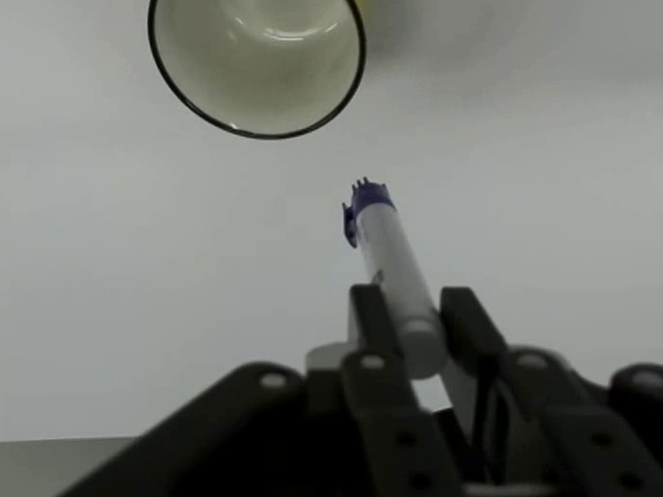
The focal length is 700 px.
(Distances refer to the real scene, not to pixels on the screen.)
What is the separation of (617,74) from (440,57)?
0.096 meters

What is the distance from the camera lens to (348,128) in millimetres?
441

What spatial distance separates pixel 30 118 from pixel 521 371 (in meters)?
0.428

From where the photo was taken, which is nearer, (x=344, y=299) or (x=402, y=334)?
(x=402, y=334)

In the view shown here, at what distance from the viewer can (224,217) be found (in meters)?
0.511

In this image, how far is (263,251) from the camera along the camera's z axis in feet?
1.740

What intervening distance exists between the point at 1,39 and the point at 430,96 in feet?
0.868

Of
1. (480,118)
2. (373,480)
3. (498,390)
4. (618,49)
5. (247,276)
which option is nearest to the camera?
(373,480)

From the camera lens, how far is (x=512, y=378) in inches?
4.93

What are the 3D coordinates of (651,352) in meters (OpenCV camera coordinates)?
(0.247, 0.081, 0.560)

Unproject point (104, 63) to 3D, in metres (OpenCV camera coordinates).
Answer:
(-0.140, -0.114, 0.426)

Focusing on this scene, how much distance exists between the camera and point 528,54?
39.2 centimetres

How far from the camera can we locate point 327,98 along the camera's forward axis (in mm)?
323

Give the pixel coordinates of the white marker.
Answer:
(390,254)

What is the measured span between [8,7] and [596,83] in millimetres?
343

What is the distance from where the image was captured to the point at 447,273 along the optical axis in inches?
20.63

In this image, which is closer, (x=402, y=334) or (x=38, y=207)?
(x=402, y=334)

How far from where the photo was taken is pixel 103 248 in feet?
1.806
